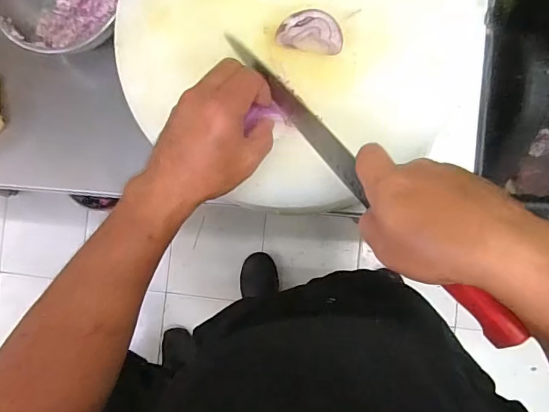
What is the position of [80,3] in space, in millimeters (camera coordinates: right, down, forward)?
(-254, -260, 583)

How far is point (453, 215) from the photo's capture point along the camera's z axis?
0.274m

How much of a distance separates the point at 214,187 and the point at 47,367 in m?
0.181

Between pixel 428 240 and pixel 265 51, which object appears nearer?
pixel 428 240

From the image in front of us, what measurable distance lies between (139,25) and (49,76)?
0.750 feet

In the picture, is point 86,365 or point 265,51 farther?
point 265,51

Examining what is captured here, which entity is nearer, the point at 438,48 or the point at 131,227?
the point at 131,227

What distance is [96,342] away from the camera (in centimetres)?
30.7

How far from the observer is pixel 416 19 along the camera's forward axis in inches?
17.38

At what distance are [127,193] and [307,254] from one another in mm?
1005

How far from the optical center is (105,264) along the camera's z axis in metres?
0.327

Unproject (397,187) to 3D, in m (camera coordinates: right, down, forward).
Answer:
(0.082, -0.012, 0.300)

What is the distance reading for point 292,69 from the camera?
45.7 centimetres

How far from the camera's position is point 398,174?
30.8cm

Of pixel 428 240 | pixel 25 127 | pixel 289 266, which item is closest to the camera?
pixel 428 240

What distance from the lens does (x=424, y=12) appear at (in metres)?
0.441

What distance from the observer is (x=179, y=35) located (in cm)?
46.7

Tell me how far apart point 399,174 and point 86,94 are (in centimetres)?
52.7

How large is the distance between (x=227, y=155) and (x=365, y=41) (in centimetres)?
19.6

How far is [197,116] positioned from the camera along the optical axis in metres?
0.356

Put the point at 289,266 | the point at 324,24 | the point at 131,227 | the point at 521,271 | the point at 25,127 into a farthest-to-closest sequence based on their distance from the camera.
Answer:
the point at 289,266, the point at 25,127, the point at 324,24, the point at 131,227, the point at 521,271

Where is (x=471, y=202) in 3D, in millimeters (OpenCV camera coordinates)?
(121, -1, 275)

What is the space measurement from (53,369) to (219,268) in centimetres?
111.2
